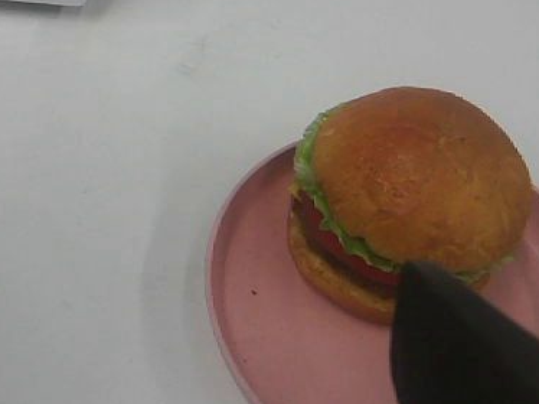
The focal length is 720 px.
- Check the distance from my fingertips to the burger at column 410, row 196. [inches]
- 8.7 inches
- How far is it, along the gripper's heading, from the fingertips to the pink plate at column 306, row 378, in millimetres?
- 180 millimetres
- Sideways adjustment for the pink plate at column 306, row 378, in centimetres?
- 5.9 centimetres to the right
